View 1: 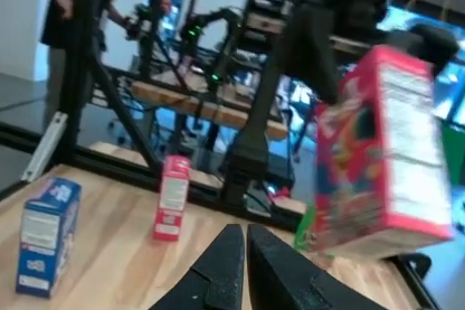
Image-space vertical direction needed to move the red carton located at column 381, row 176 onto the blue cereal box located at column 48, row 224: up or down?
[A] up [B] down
B

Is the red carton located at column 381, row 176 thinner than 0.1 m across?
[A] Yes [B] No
A

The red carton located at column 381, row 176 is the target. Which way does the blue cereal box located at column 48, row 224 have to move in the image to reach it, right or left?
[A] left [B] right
B

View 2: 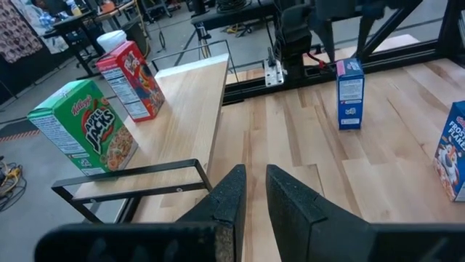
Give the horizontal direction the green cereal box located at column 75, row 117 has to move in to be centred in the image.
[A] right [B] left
A

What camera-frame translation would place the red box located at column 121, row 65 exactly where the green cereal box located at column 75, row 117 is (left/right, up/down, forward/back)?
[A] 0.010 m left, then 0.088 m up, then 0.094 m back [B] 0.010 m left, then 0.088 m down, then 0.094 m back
B

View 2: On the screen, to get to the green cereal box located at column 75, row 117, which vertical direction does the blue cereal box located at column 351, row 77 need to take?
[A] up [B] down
B

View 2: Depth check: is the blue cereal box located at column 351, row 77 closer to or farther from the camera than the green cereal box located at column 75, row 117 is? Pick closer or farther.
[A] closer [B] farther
B

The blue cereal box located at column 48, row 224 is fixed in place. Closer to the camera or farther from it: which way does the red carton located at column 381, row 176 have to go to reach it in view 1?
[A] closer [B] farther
B

